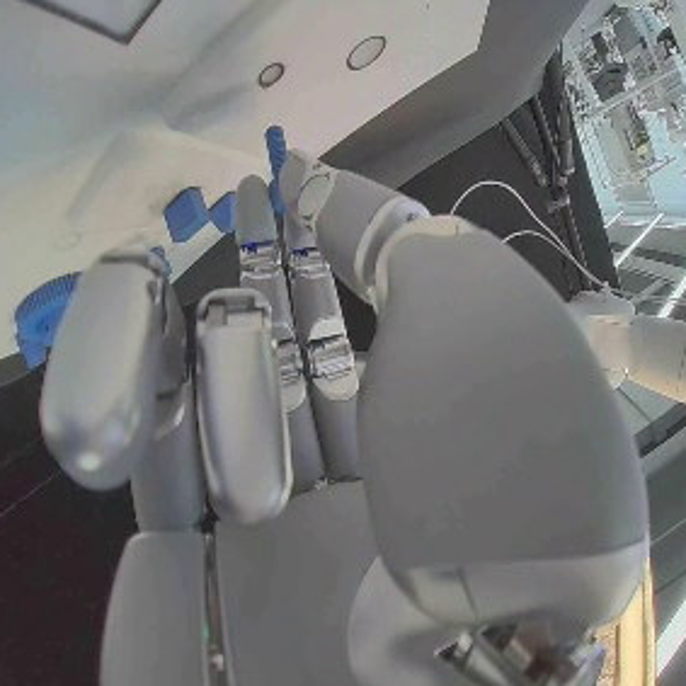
Which one is deeper in the image, the point at <124, 146> or the point at <665, 255>? the point at <665, 255>
camera to the point at <580, 192> distance pls ~104.2 cm
What is the distance between the camera and the point at <488, 144>? ~56.5 cm
Camera-to-point at <638, 357> range? ~34.6 cm
